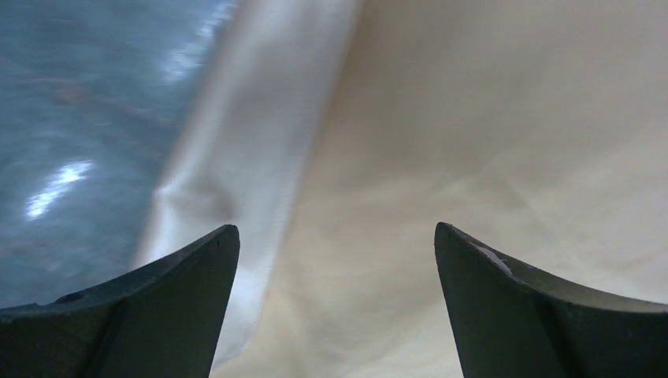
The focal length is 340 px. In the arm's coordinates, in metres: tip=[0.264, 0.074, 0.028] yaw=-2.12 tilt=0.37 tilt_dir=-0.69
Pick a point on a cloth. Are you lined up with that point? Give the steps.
Cloth: pixel (473, 117)
Spot straight below the gripper: (332, 207)
Gap right in the image ~ 0.061 m
Gap up in the image ~ 0.043 m
Image right, in the arm's axes = (cos(yaw), sin(yaw)) = (cos(-2.12), sin(-2.12)) = (-0.522, -0.853)
Image up, in the arm's axes = (-sin(yaw), cos(yaw)) = (0.853, -0.522)
Move = gap right * image right + gap up * image up = 0.061 * (-0.522, -0.853) + 0.043 * (0.853, -0.522) = (0.005, -0.074) m
Goal = tip + move = (0.264, 0.074) + (0.005, -0.074) = (0.269, 0.000) m
Length of the move = sqrt(0.005**2 + (-0.074)**2) = 0.074 m
Lined up (within 0.02 m)? 0.074 >= 0.02, so no
